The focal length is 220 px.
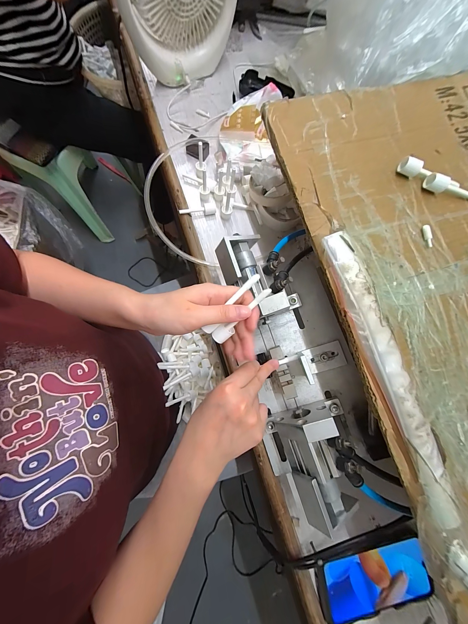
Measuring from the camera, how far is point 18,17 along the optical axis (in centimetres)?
48.1

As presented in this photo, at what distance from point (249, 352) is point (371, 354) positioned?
12.5cm

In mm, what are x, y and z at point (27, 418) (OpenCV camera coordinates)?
(-159, 82, 172)

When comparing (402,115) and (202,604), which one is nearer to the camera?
(402,115)

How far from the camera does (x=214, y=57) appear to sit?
1.459 ft

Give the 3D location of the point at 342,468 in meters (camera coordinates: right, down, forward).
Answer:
(0.124, 0.178, 0.255)

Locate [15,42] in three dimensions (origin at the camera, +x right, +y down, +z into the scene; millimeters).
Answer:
(-478, -590, 493)

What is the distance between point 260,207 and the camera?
0.40 meters

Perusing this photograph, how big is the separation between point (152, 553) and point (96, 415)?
0.15 meters

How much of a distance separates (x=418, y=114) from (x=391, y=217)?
177 mm

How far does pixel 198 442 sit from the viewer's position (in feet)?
0.74

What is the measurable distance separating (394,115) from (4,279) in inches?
20.50

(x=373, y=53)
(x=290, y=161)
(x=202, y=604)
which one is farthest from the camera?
(x=202, y=604)

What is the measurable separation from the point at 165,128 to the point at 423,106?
1.407 feet

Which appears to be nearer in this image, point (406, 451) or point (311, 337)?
point (406, 451)

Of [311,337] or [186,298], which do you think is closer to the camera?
[186,298]

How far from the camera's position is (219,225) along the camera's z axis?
411 mm

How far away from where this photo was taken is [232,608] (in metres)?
0.90

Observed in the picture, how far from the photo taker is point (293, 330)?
33.8 cm

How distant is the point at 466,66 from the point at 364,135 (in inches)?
8.08

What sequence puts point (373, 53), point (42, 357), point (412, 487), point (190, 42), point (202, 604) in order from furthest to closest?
point (202, 604), point (190, 42), point (373, 53), point (412, 487), point (42, 357)

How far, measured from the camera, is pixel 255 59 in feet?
1.61

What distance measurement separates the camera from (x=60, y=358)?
19.9 centimetres
